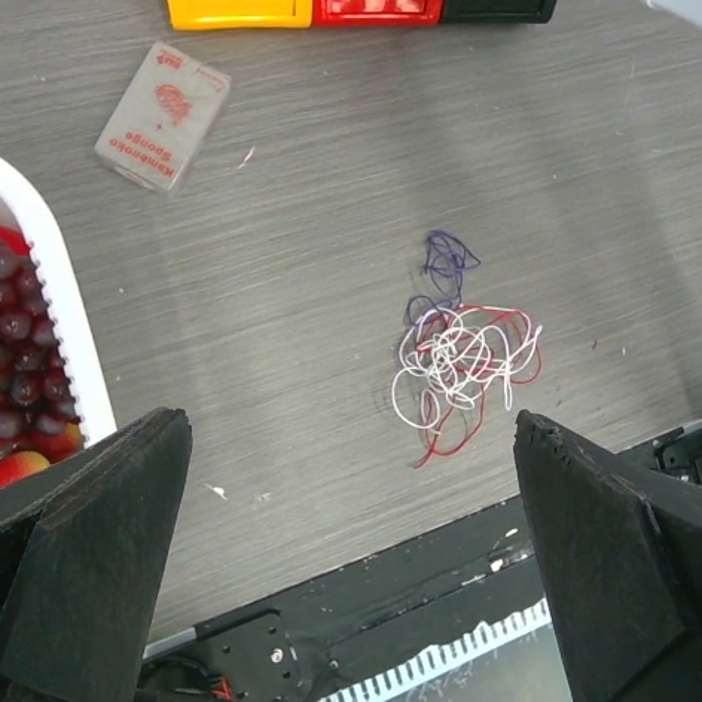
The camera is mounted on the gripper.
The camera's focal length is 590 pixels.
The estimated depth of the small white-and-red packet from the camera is 47.8 cm.
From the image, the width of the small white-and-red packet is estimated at 7.1 cm.
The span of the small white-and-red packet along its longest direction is 11.5 cm.
